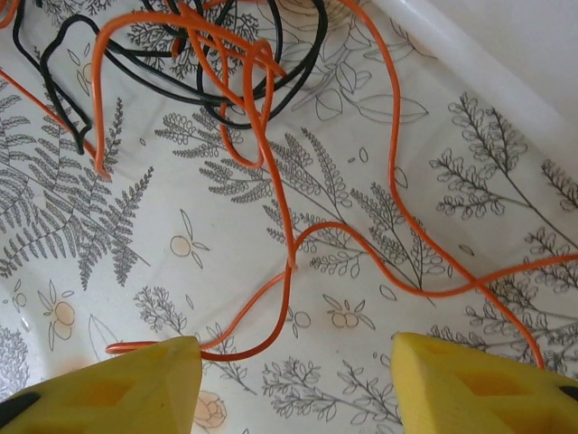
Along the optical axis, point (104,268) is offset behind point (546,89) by 3.0 in.
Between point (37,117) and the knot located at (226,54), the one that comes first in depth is the knot located at (226,54).
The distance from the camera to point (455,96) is 4.0 in.
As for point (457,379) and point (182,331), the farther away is point (182,331).
